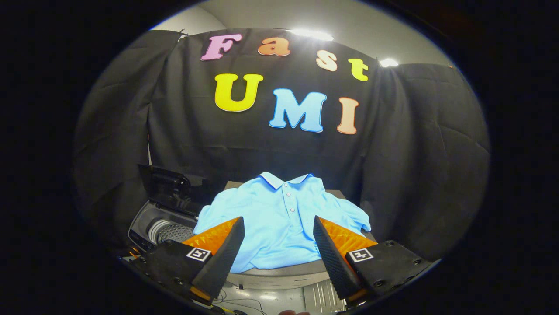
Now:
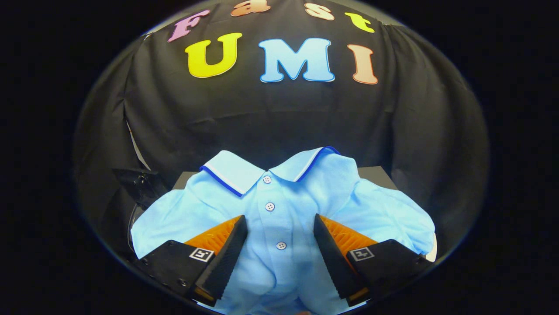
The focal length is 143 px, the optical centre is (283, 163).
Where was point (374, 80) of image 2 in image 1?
[354, 130]
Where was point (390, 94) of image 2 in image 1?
[366, 140]
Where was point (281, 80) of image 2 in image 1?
[284, 127]
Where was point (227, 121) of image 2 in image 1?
[236, 151]
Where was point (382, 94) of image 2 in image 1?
[359, 141]
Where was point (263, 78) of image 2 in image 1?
[271, 123]
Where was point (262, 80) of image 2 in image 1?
[270, 124]
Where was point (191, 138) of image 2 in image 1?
[203, 159]
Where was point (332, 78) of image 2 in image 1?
[320, 130]
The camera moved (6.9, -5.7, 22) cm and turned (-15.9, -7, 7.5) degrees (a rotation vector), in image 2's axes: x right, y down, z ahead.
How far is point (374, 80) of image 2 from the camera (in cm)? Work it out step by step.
In image 1: (354, 130)
Lens distortion: too large to triangulate
Estimated depth ≈ 54.6 cm
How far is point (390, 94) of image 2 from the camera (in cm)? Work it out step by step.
In image 1: (366, 140)
Lens distortion: too large to triangulate
Estimated depth ≈ 58.4 cm
